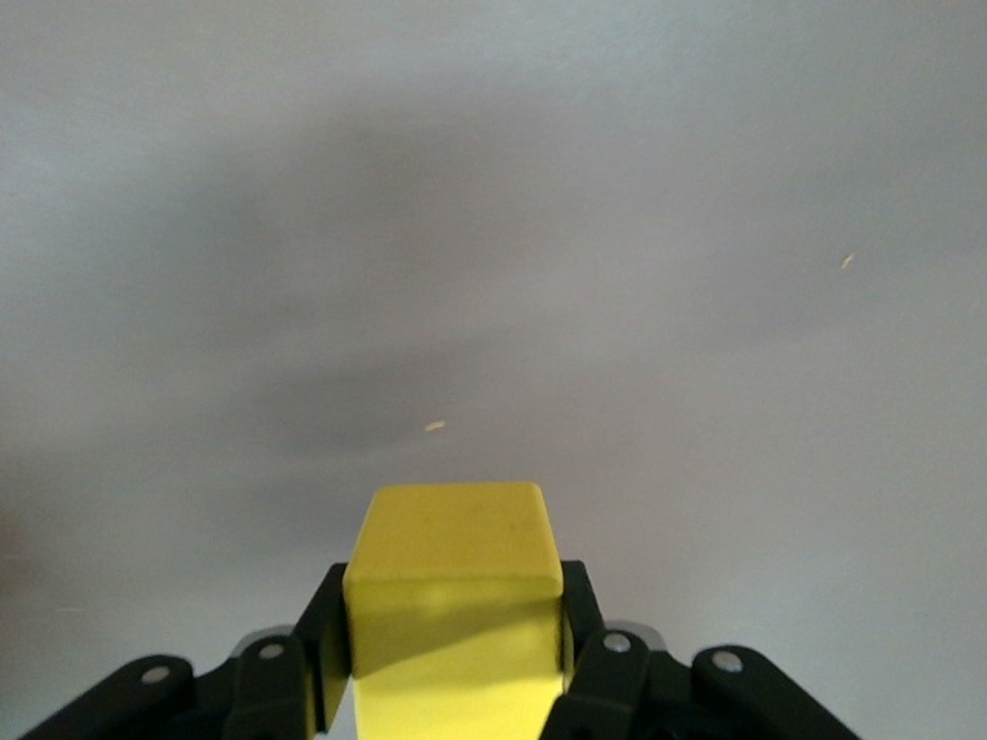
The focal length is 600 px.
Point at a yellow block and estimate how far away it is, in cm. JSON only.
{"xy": [454, 574], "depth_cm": 13.8}
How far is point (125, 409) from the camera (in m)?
0.358
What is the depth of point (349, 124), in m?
0.285
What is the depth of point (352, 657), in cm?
14.2
